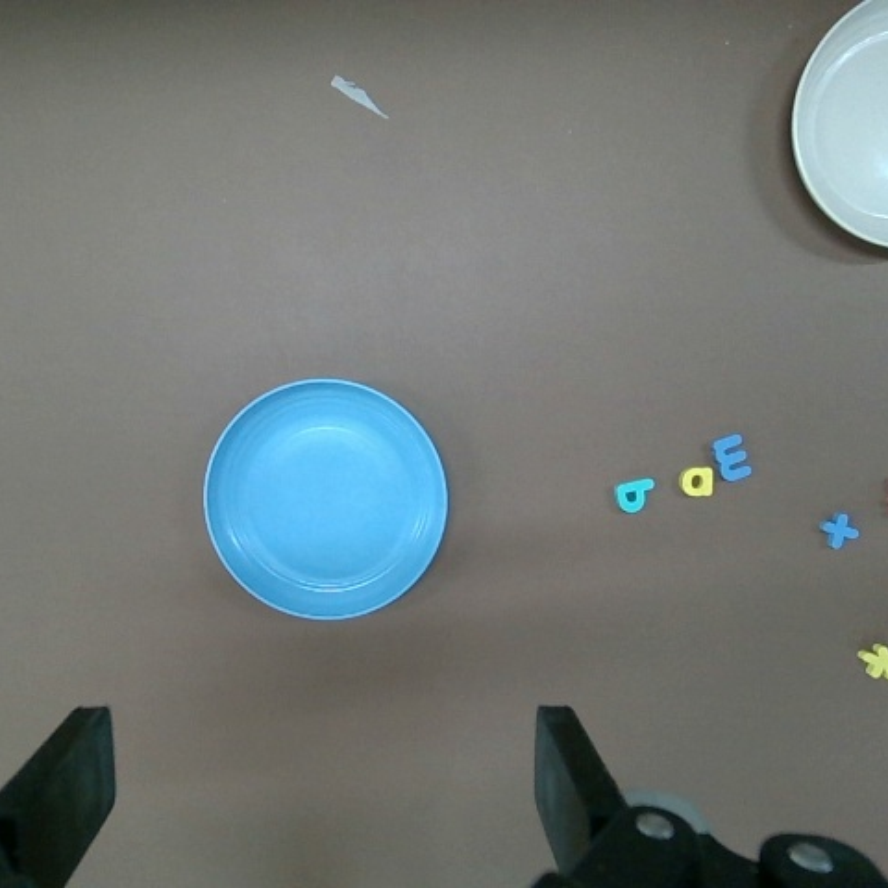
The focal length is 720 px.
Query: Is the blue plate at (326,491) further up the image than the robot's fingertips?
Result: yes
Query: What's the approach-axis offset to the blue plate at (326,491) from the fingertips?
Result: about 43.4 cm
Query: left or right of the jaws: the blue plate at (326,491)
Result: left
